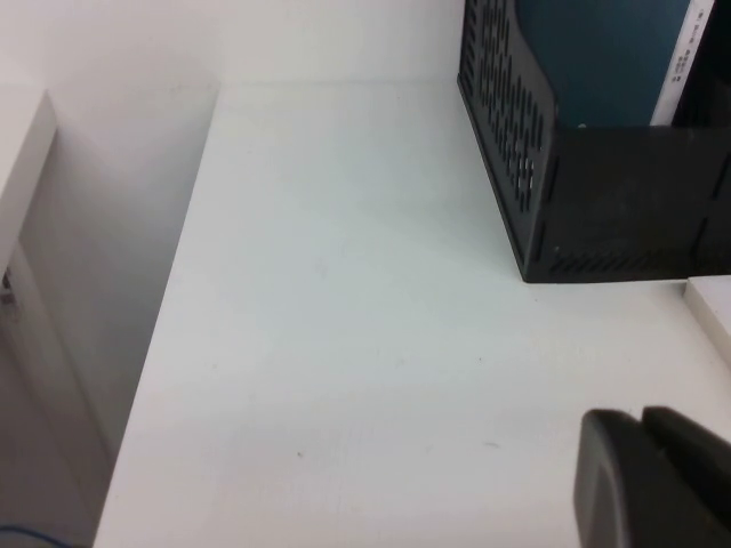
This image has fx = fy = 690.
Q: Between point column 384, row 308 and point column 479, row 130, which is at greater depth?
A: Point column 479, row 130, it's more distant.
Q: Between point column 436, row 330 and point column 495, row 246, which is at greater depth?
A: Point column 495, row 246, it's more distant.
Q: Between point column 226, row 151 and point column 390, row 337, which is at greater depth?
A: Point column 226, row 151, it's more distant.
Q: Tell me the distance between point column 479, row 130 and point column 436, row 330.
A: Around 19.5 centimeters, point to point.
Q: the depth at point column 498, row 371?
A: 32.7 centimeters or so.
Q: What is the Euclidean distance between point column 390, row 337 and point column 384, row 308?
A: About 2.1 centimeters apart.
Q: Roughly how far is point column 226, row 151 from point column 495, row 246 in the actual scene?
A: About 18.5 centimeters, straight-line.
